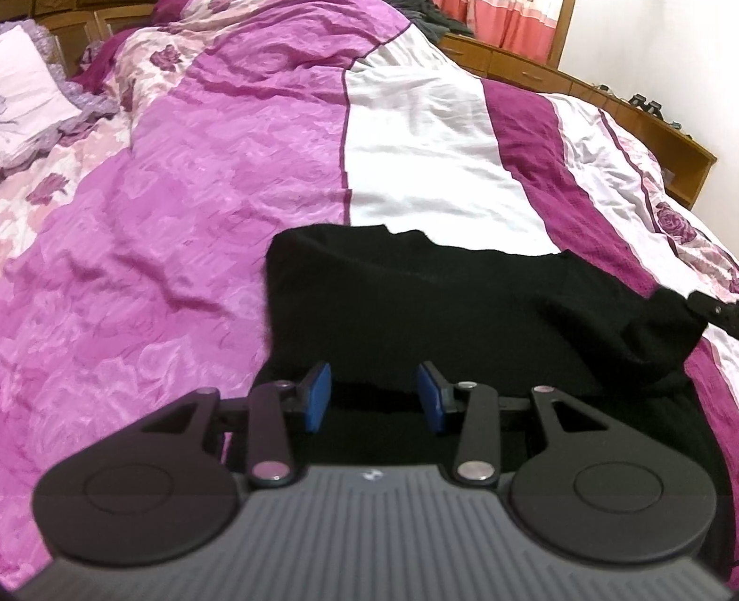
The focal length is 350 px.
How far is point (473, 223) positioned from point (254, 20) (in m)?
0.817

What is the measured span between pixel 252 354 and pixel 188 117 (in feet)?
1.863

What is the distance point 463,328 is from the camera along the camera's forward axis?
0.259 m

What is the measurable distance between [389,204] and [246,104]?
0.455 metres

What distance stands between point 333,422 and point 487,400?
12.9 cm

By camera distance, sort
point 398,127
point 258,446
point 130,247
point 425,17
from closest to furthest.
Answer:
1. point 258,446
2. point 130,247
3. point 398,127
4. point 425,17

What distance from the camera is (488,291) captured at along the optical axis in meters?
0.308

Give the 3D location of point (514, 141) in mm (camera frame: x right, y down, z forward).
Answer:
(267, -290, 556)

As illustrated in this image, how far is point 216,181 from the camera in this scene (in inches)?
15.49

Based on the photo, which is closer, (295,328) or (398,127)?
(295,328)

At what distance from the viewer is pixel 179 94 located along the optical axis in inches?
23.18

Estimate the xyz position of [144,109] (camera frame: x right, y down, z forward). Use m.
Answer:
(-0.445, -0.366, 0.506)

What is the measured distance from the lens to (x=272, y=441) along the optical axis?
71 millimetres

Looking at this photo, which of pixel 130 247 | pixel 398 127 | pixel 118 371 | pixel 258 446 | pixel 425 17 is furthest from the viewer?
pixel 425 17

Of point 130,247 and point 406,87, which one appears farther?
point 406,87

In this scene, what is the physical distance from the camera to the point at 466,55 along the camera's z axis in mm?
1739

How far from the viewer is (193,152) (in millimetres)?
439

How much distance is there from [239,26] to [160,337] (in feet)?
2.917

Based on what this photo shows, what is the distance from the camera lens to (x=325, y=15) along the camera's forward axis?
2.249 ft

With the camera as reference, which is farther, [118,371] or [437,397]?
[118,371]

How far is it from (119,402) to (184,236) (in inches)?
7.00

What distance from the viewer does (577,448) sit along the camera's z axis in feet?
0.198

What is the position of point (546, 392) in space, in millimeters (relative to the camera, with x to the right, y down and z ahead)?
(51, 27, 90)
